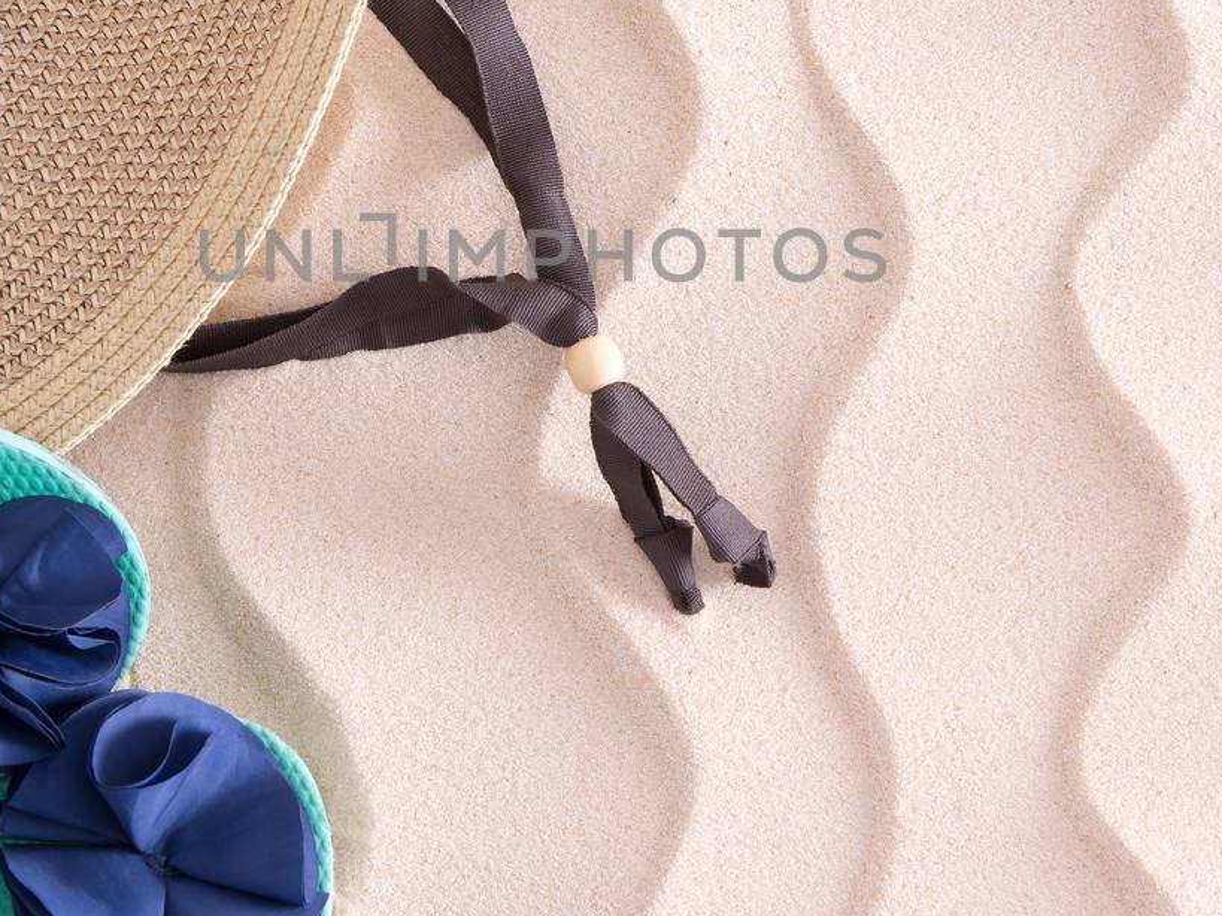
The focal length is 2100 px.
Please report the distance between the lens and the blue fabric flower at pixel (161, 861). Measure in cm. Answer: Approximately 52.6 cm.
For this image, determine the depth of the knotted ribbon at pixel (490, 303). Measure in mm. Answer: It's roughly 560 mm from the lens.
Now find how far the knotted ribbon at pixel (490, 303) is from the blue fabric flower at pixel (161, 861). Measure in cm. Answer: Around 16.5 cm, point to point.
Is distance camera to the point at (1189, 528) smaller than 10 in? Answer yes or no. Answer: no
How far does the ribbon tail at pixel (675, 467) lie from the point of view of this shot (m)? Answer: Its depth is about 0.555 m.
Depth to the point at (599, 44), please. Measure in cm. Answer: Around 58.9 cm.
